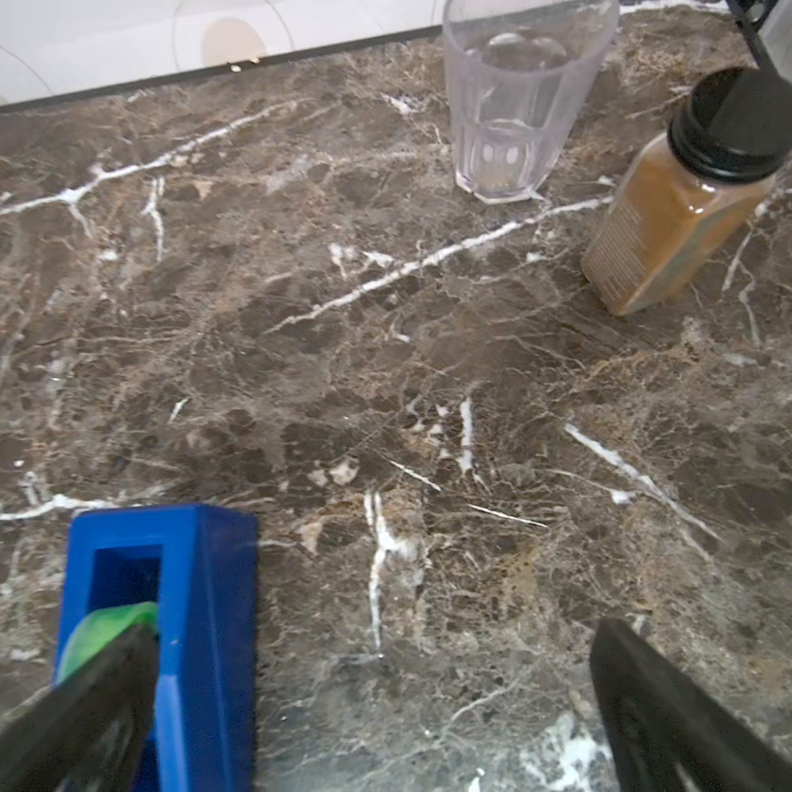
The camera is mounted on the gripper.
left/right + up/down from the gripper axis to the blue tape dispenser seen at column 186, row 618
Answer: left by 7 cm and down by 6 cm
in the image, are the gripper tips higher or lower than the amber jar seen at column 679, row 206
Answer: lower
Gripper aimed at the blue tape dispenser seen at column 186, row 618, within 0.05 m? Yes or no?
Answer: no
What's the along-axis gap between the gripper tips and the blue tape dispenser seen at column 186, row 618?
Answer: about 6 cm
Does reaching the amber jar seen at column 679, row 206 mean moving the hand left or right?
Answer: right
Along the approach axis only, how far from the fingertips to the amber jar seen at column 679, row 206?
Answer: about 14 cm
